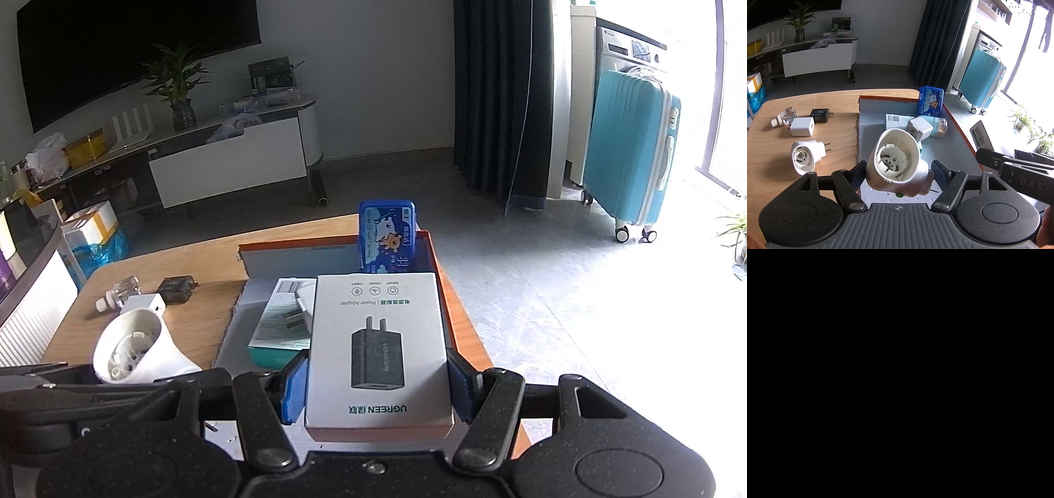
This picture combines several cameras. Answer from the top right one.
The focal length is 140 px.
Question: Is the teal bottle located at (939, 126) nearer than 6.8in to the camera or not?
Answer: No.

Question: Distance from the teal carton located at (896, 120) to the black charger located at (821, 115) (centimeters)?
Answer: 17.6cm.

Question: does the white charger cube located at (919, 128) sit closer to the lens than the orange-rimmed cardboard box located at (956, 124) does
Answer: Yes.

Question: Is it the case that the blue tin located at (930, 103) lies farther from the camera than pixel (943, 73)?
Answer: No.

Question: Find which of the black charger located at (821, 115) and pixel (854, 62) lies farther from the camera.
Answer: Pixel (854, 62).

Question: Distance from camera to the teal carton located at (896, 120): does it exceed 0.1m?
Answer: Yes.

